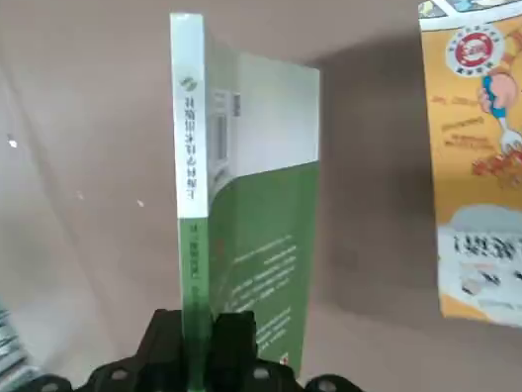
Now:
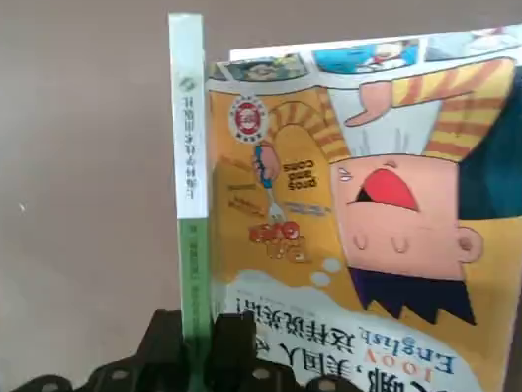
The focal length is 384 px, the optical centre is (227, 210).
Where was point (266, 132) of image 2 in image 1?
[500, 59]
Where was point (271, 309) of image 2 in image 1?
[501, 240]
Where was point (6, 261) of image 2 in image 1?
[124, 260]
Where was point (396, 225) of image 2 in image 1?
out of view
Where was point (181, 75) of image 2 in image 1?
moved
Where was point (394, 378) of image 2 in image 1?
out of view
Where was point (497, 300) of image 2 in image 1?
out of view
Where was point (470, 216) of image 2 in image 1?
out of view
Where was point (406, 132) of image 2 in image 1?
out of view
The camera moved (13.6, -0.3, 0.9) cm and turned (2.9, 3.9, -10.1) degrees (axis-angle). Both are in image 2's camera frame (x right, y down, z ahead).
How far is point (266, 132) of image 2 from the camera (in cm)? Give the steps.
In image 1: (500, 59)
Lens distortion: small
Without the rotation = (500, 59) rotated by (-2.9, -3.9, 10.1) degrees = (478, 132)
Parallax in x = 478 - 266 = 212 px
Pixels from centre = 478 - 227 = 251 px
Depth = (focal length * move right - pixels from centre * move ahead) / parallax = (384 * 13.6 - 251 * 0.9) / 212 = (5222.4 - 225.9) / 212 = 4996.5 / 212 = 23.6 cm
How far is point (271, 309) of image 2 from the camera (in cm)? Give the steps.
In image 1: (501, 240)
Lens distortion: small
Without the rotation = (501, 240) rotated by (-2.9, -3.9, 10.1) degrees = (455, 302)
Parallax in x = 455 - 271 = 184 px
Pixels from centre = 455 - 227 = 228 px
Depth = (focal length * move right - pixels from centre * move ahead) / parallax = (384 * 13.6 - 228 * 0.9) / 184 = (5222.4 - 205.2) / 184 = 5017.2 / 184 = 27.3 cm
